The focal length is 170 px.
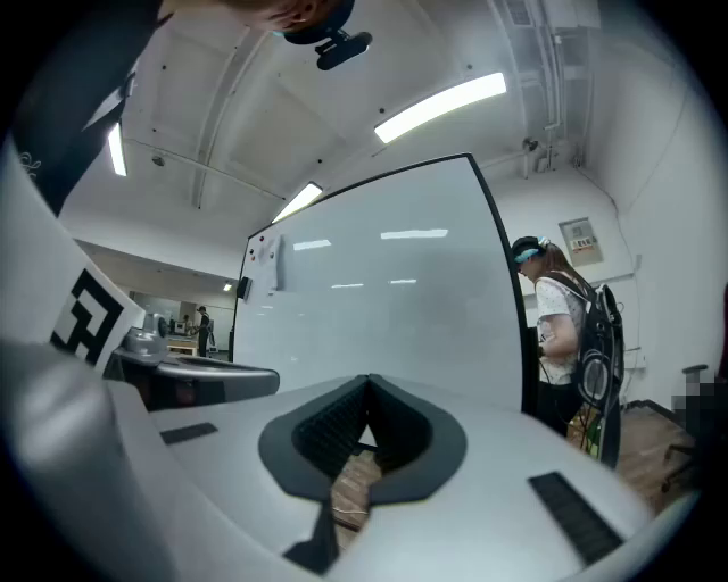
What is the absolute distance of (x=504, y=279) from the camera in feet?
1.199

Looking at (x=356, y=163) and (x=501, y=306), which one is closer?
(x=501, y=306)

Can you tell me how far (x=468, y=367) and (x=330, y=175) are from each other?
2660mm

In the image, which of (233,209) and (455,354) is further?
(233,209)

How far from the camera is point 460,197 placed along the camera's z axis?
1.485 ft

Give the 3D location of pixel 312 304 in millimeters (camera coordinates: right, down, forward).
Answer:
(-199, 45, 590)

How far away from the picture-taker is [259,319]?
27.60 inches

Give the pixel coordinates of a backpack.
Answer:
[597, 352]

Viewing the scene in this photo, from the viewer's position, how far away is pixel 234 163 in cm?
177.1

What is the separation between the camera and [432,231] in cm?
46.9

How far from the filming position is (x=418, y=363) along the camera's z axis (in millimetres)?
411

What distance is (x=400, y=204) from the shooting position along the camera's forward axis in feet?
1.742

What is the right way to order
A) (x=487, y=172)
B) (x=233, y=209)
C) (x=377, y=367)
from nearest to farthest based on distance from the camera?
1. (x=377, y=367)
2. (x=487, y=172)
3. (x=233, y=209)

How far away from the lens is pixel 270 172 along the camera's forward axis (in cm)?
207.3

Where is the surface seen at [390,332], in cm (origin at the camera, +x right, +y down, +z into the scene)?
(6.0, 11.2, 45.8)

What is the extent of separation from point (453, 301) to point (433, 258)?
129 millimetres

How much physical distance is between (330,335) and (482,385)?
1.463ft

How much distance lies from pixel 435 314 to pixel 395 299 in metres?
0.114
